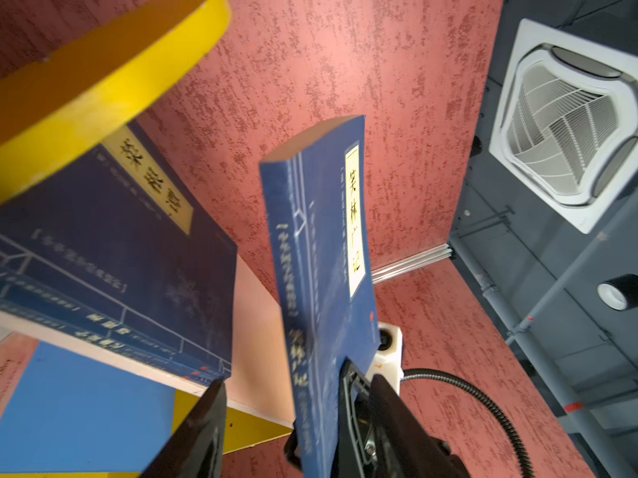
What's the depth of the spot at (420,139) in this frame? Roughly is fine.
The spot at (420,139) sits about 61 cm away.
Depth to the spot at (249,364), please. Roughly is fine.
It's roughly 33 cm from the lens.
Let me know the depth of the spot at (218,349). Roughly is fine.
About 22 cm.
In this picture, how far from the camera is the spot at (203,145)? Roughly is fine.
Depth: 49 cm.
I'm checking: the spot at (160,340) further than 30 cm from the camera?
no
